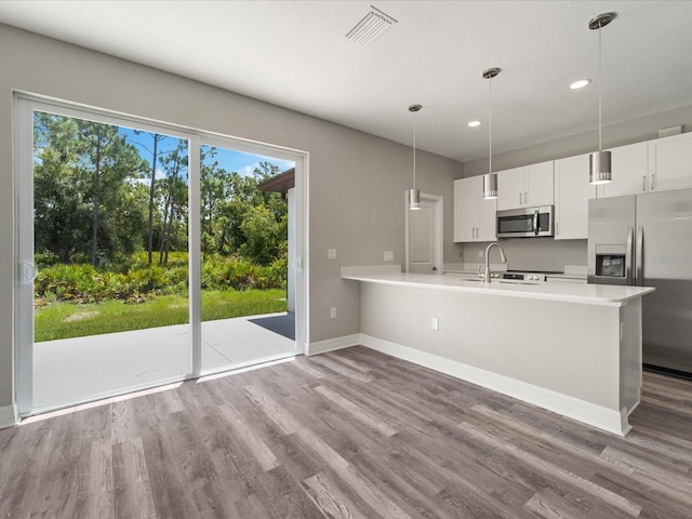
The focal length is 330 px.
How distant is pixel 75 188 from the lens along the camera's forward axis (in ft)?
8.32

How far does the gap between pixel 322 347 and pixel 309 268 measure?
934mm

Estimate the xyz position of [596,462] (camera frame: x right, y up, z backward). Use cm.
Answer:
(137, -111, -180)

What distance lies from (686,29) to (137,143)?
412cm

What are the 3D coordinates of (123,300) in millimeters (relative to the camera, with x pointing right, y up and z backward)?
(-1846, -337, -2746)

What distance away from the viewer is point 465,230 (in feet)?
16.9

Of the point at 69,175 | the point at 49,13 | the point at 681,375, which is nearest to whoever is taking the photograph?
the point at 49,13

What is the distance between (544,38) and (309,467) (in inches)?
125

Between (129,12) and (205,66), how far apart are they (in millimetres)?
648

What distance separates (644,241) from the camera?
3.16m

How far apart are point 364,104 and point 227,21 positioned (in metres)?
1.56

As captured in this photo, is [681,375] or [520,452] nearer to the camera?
[520,452]

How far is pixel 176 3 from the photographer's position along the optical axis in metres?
2.01

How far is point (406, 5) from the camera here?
2037 mm

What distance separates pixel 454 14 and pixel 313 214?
85.5 inches

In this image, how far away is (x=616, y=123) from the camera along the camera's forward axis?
3.85 metres

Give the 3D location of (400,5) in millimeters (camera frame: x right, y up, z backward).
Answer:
(337, 1563, -2037)

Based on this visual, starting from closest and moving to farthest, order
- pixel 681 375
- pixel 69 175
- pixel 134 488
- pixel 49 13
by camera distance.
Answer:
pixel 134 488, pixel 49 13, pixel 69 175, pixel 681 375

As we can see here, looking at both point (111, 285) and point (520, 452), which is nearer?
point (520, 452)

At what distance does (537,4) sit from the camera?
2.03m

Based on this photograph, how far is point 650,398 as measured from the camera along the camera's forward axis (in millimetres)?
2584

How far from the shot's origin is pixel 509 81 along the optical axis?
2918 millimetres
